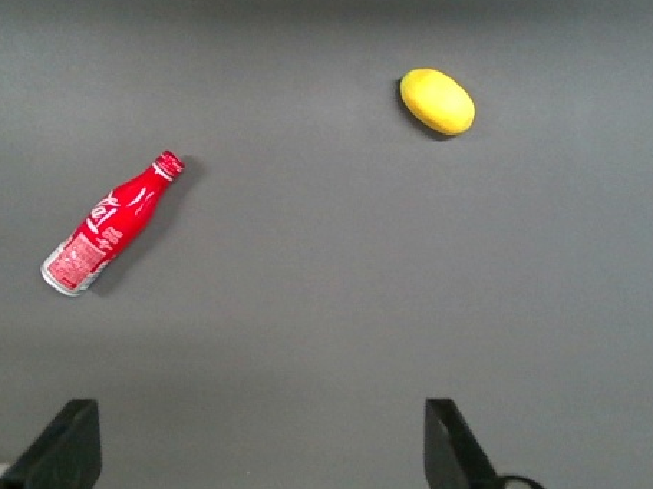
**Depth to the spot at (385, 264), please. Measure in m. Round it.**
0.60 m.

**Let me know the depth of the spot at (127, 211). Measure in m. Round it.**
0.53 m.

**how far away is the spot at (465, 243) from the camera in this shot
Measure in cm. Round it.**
61 cm.

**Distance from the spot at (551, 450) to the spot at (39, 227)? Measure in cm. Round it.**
60 cm.

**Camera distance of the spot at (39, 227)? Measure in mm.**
575 mm.

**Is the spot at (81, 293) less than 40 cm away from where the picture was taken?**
No.

